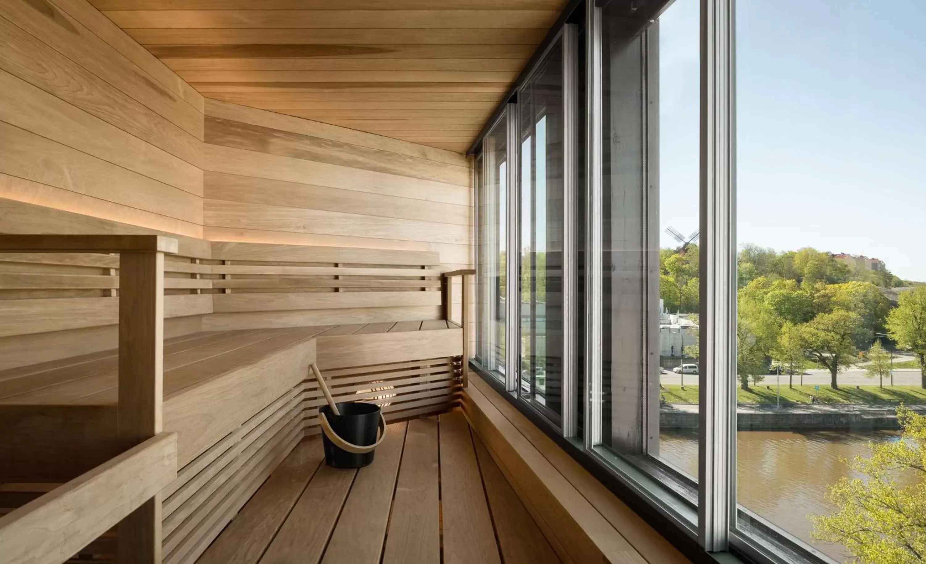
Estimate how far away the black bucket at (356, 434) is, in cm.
235.0
